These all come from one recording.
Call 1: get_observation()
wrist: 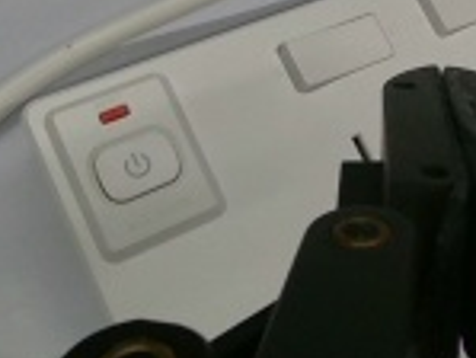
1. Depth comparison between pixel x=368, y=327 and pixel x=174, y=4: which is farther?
pixel x=174, y=4
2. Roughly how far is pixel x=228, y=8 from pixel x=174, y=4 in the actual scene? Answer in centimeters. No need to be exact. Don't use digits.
two centimetres
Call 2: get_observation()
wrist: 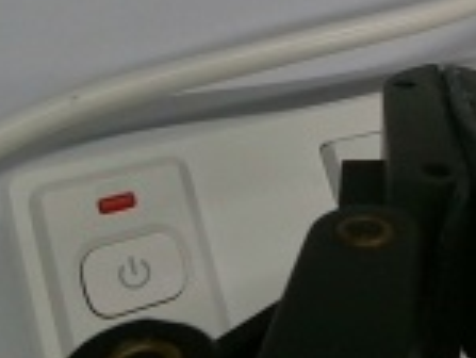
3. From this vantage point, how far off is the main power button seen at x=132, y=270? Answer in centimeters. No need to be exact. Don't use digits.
fourteen centimetres
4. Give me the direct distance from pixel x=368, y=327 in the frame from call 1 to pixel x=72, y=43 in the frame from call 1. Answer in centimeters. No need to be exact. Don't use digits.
fifteen centimetres
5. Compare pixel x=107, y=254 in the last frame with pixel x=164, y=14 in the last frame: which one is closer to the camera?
pixel x=107, y=254 in the last frame
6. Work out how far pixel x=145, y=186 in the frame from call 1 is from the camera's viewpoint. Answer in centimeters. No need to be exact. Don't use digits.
seventeen centimetres
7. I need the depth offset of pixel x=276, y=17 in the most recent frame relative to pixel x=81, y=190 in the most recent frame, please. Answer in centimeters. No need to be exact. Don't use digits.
four centimetres
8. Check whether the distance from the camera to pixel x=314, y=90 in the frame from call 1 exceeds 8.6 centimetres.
yes
